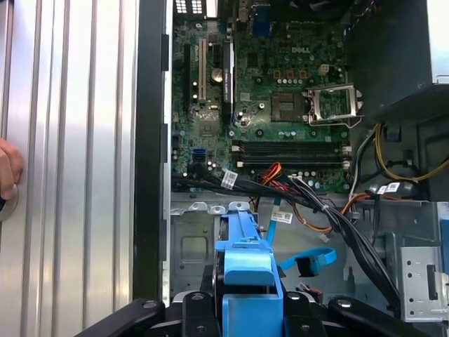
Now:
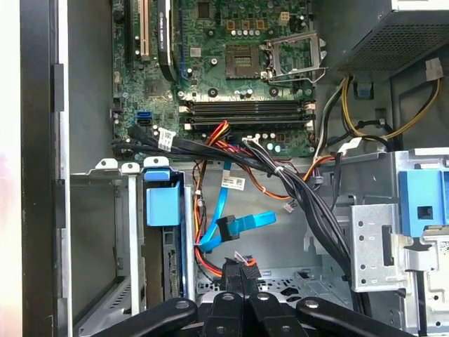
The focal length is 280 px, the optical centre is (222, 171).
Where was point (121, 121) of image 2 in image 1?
[178, 157]
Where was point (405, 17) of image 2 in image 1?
[441, 88]
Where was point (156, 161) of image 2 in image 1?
[239, 205]
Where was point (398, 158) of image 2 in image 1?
[439, 208]
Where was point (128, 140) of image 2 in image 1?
[185, 174]
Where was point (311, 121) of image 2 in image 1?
[347, 162]
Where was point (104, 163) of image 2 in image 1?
[195, 206]
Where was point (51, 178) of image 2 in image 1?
[158, 219]
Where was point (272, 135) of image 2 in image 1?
[313, 173]
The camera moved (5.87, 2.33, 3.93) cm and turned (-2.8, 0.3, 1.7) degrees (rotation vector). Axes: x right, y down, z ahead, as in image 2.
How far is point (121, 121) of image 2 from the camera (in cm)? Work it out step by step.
In image 1: (178, 157)
Lens distortion: small
Corrected for the turn = (178, 157) rotated by (2.8, -0.3, -1.7) degrees = (176, 145)
Shift in x = 176 - 121 = 55 px
Pixels from centre = 176 - 222 = -46 px
Depth = (focal length * move right - pixels from centre * move ahead) / shift = (280 * 5.87 - (-46) * 3.93) / 55 = (1643.6 - (-180.78)) / 55 = 1824.38 / 55 = 33.2 cm
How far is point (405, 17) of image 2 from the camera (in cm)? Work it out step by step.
In image 1: (441, 88)
Lens distortion: small
Corrected for the turn = (441, 88) rotated by (2.8, -0.3, -1.7) degrees = (439, 67)
Shift in y = 67 - 17 = 50 px
Pixels from centre = 67 - 171 = -104 px
Depth = (focal length * move down - pixels from centre * move ahead) / shift = (280 * 2.33 - (-104) * 3.93) / 50 = (652.4 - (-408.72)) / 50 = 1061.12 / 50 = 21.2 cm
